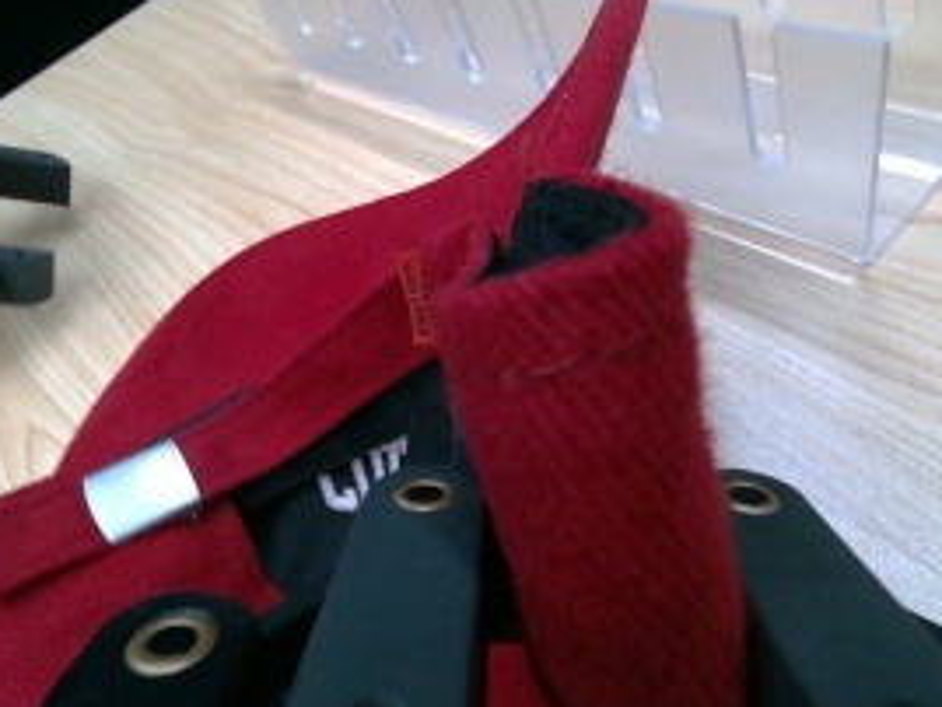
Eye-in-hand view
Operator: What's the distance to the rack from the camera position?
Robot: Measured from the camera, the rack is 18.9 centimetres away.
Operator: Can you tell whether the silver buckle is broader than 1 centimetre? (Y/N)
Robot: Y
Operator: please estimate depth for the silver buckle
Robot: The estimated depth of the silver buckle from the camera is 19.7 centimetres.
